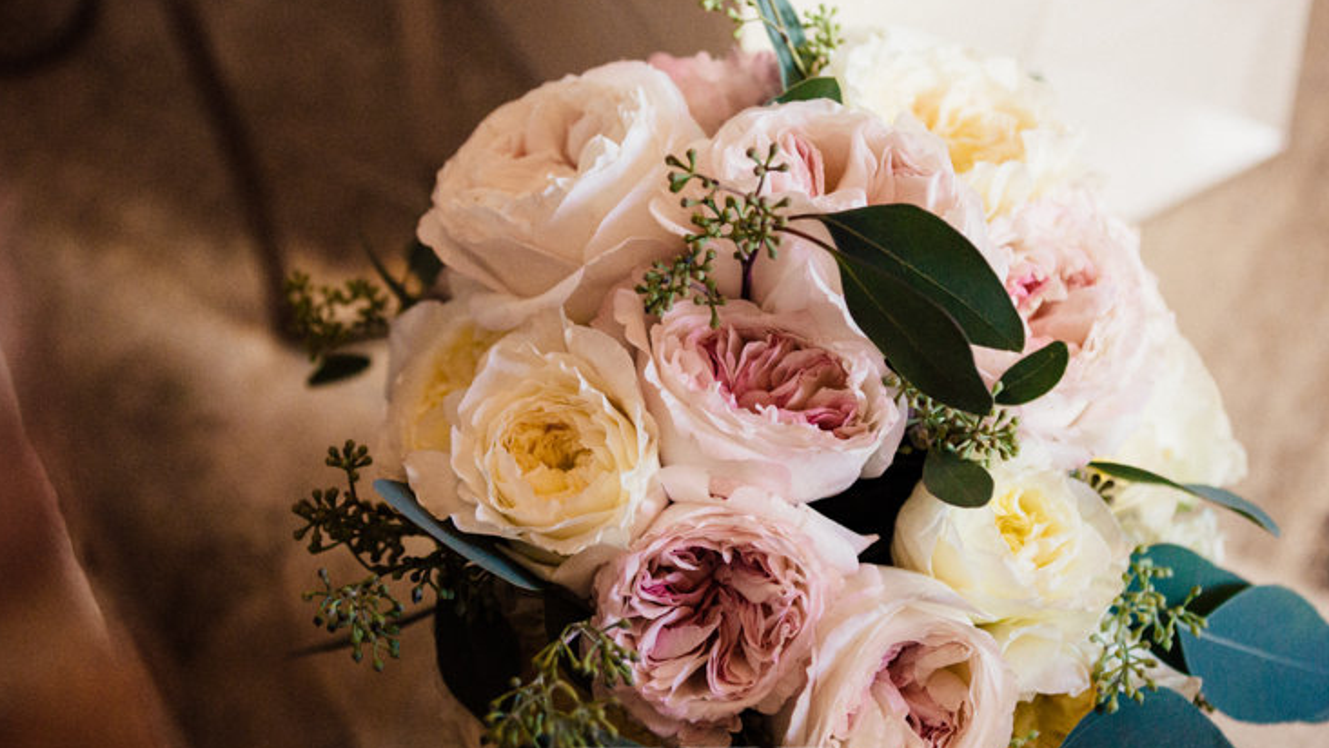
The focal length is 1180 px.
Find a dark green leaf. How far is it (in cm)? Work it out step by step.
Location: (932, 267)
Endpoints: (814, 215), (1023, 336)
Apparent span = √((1023 - 814)² + (336 - 215)²) = 241 px
Physical span ≈ 5.9 cm
Depth = focal length · physical span / apparent span = 1180 · 5.9 / 241 = 28.9 cm
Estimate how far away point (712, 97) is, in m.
0.374
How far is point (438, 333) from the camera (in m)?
0.348
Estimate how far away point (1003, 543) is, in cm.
31.7
